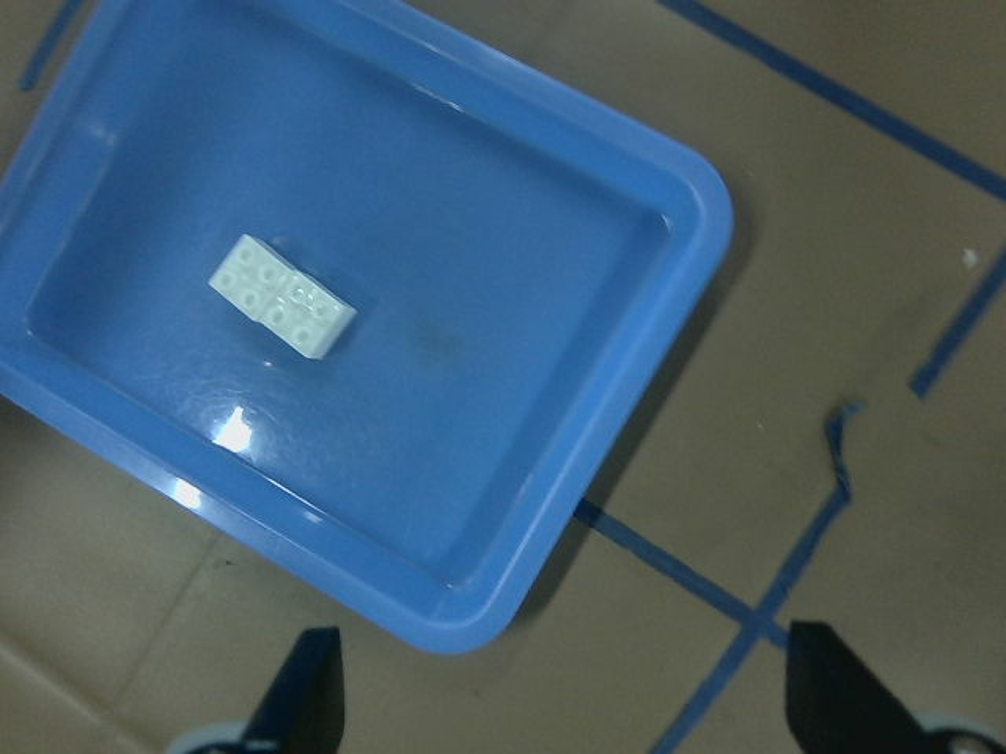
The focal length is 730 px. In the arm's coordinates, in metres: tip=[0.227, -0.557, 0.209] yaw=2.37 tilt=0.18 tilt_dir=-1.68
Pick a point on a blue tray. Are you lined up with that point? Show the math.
Blue tray: at (522, 242)
Where the gripper would land: (578, 512)
Gap right in the picture ≈ -0.025 m
Gap up in the picture ≈ 0.136 m
Picture right, in the arm's axes = (cos(yaw), sin(yaw)) = (cos(2.37), sin(2.37)) = (-0.717, 0.697)
Picture up, in the arm's axes = (-sin(yaw), cos(yaw)) = (-0.697, -0.717)
Move = gap right · picture right + gap up · picture up = -0.025 · (-0.717, 0.697) + 0.136 · (-0.697, -0.717) = (-0.077, -0.115) m
Target = tip + move = (0.227, -0.557) + (-0.077, -0.115) = (0.150, -0.672) m
Length of the move = √((-0.077)² + (-0.115)²) = 0.138 m
Lined up (within 0.02 m)? 0.138 ≥ 0.02, so no
